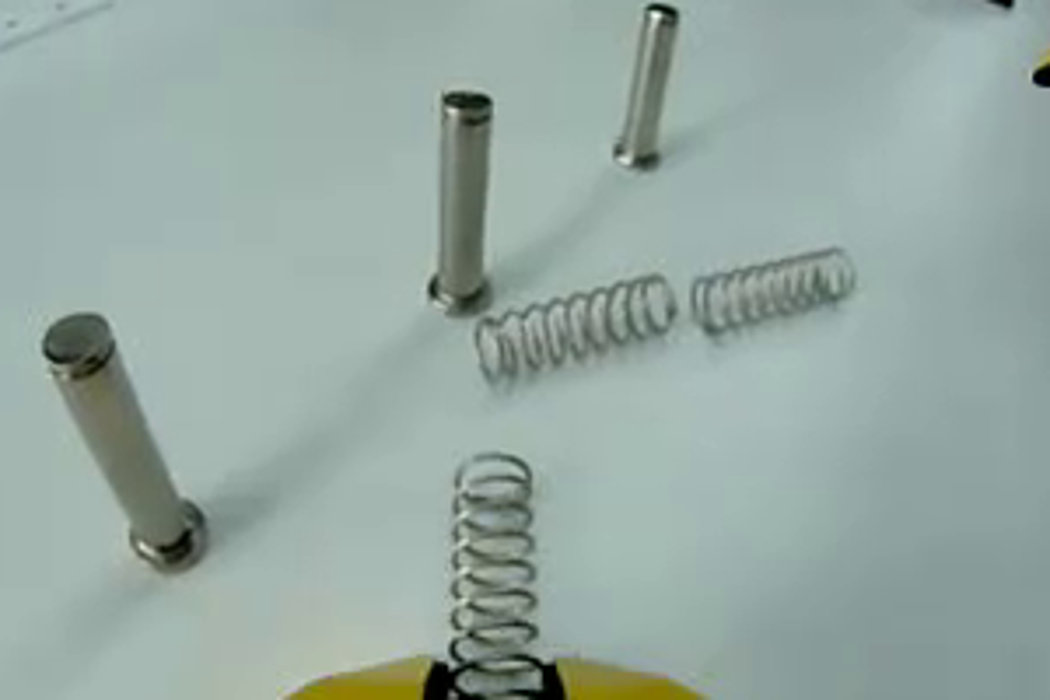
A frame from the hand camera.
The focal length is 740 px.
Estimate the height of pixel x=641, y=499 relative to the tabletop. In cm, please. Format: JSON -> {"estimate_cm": 0.0}
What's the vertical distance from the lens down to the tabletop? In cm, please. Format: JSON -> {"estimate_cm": 13.2}
